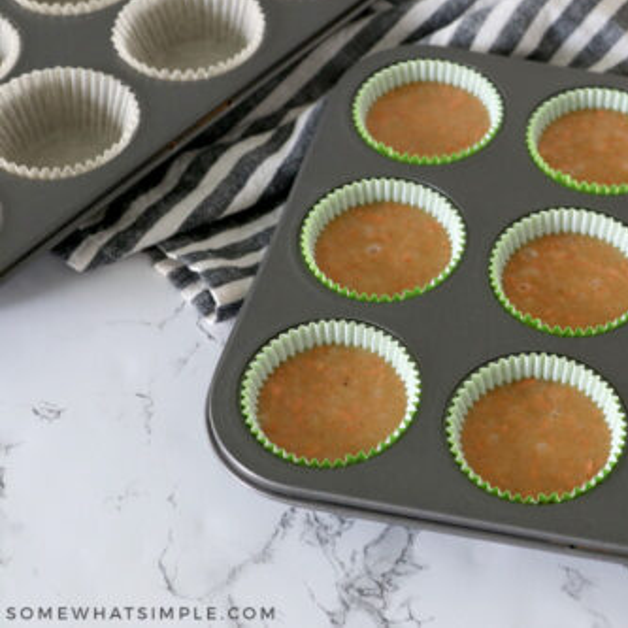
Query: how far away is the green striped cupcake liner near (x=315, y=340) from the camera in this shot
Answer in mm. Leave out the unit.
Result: 814
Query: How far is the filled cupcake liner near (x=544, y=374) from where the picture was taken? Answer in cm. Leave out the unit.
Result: 80.8
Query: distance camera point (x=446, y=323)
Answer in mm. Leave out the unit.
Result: 809
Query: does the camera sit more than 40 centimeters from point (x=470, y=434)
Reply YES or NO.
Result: YES
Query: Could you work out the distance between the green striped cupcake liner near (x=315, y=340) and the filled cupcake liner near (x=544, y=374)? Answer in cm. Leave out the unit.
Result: 9.2
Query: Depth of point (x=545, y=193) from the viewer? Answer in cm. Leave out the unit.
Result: 86.3
